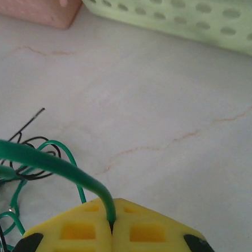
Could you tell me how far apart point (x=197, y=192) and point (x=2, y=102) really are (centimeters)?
18.8 cm
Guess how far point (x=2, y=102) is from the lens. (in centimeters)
20.7 cm
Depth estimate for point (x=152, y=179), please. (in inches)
5.8 in
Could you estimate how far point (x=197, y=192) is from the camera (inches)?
5.4 in
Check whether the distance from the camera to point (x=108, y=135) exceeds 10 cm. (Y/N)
Y
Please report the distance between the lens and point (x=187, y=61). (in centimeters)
16.1 cm
